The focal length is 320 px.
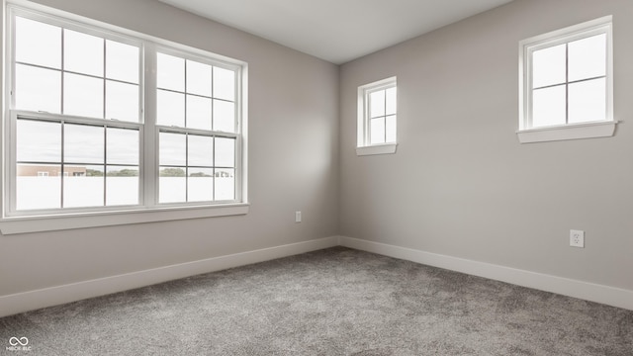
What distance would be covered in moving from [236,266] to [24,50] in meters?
2.40

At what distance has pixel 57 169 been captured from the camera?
234 centimetres

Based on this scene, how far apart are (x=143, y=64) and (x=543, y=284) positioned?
3794 millimetres

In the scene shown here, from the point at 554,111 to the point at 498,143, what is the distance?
46 cm

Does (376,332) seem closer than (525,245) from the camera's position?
Yes

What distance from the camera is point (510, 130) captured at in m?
2.76

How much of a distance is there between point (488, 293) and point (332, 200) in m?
2.17

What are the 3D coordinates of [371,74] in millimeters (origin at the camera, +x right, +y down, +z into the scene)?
(676, -1273, 3928)

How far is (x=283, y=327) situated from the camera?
1.93 meters

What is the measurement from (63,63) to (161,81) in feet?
2.27

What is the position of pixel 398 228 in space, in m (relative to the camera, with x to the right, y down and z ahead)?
(0.93, 0.58, 3.63)

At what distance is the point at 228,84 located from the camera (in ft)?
11.0

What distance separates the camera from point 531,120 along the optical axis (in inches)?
106

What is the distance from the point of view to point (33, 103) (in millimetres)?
2264

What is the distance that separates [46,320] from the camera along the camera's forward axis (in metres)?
2.01

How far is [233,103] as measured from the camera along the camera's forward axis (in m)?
3.38

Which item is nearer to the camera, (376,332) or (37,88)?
(376,332)

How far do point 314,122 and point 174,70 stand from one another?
1686mm

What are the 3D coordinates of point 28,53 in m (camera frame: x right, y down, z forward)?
(-2.03, -0.88, 2.25)

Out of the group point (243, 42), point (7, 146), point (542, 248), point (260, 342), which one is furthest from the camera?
point (243, 42)

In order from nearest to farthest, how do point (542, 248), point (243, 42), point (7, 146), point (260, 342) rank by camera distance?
1. point (260, 342)
2. point (7, 146)
3. point (542, 248)
4. point (243, 42)

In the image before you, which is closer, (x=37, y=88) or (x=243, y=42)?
(x=37, y=88)

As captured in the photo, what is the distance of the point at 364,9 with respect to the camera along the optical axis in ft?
9.45
